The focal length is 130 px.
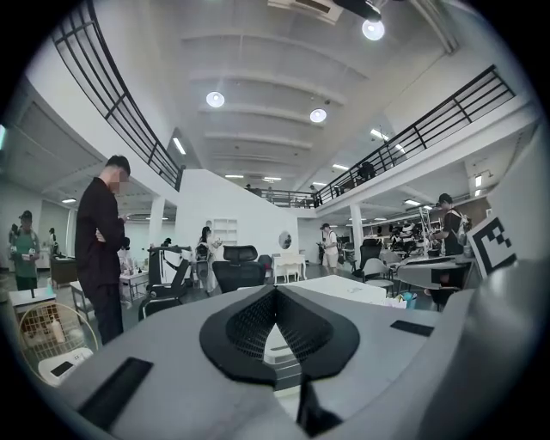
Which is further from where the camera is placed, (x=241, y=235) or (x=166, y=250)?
(x=241, y=235)

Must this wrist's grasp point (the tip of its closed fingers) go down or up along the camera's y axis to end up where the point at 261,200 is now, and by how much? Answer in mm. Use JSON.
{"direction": "up", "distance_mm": 713}

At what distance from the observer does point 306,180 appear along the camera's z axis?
8000 mm

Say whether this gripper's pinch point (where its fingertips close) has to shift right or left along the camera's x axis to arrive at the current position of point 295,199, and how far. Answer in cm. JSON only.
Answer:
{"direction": "right", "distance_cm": 110.6}

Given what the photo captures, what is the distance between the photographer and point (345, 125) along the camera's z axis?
4.14 meters

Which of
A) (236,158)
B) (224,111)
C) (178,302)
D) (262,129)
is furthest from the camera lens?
(236,158)

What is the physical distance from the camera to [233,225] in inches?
152.57

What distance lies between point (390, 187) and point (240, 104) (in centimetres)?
590.1

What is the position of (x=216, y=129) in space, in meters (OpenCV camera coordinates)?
(-2.656, -4.207, 4.981)

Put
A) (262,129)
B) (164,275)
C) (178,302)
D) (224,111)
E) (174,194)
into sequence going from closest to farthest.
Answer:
1. (178,302)
2. (164,275)
3. (174,194)
4. (224,111)
5. (262,129)

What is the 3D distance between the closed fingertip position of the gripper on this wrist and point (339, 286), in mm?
400

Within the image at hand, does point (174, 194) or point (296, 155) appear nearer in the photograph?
point (174, 194)

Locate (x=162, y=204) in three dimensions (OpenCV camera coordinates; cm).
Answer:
(-300.3, -43.1, 283.9)

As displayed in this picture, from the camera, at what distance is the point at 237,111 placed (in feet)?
13.76

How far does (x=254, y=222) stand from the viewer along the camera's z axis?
411.1 cm

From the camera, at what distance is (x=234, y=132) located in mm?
5326

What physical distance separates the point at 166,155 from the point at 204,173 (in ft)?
4.51

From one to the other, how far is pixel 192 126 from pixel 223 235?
4.53 metres

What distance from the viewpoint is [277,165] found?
7885 millimetres

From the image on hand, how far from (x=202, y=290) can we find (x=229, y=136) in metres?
6.42

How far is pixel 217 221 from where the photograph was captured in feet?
12.39

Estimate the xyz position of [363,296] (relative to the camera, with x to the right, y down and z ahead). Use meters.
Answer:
(0.253, 0.217, 0.295)

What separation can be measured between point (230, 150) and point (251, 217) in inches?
181.94

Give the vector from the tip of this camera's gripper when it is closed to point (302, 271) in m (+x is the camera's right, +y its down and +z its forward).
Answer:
(0.947, 1.695, 4.012)

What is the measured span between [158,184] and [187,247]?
1.88 meters

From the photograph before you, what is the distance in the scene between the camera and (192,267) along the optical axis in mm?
3085

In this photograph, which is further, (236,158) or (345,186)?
(236,158)
